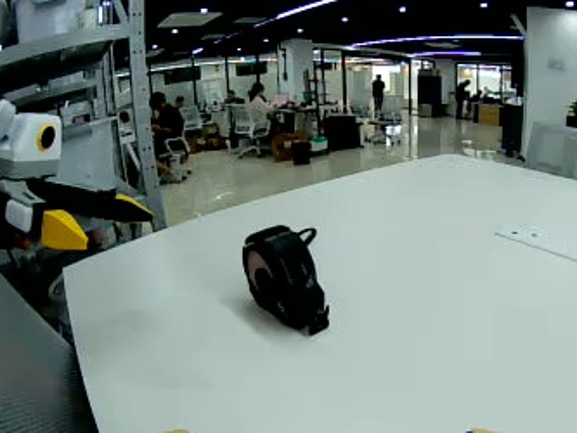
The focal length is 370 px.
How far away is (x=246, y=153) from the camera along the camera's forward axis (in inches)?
215.84

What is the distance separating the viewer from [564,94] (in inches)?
159.13

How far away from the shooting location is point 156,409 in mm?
249

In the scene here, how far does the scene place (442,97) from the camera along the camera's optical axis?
214.40 inches

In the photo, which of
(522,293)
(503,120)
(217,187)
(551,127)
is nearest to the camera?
(522,293)

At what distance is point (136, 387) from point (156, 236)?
385mm

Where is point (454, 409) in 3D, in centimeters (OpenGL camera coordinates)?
(11.9, -13.9, -21.7)

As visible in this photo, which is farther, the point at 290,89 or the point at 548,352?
the point at 290,89

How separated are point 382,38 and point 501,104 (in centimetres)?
228.6

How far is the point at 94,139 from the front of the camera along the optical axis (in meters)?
1.10

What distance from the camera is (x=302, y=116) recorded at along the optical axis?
16.474 feet

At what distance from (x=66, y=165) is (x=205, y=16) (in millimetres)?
5007

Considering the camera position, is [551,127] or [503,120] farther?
[503,120]

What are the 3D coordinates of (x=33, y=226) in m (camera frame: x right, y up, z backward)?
(-0.222, 0.000, -0.261)

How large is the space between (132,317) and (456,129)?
585.0cm

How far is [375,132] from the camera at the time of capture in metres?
5.28

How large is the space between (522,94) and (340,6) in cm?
326.6

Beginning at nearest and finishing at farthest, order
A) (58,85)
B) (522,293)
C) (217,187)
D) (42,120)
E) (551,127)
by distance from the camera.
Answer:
(42,120), (522,293), (551,127), (58,85), (217,187)

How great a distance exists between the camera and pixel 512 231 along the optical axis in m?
0.51

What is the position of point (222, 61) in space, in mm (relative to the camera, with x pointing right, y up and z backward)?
(-1151, 2629, -5729)

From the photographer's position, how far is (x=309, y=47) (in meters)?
5.73

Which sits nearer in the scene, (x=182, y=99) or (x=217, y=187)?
(x=217, y=187)

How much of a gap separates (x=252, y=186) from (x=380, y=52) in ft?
11.17
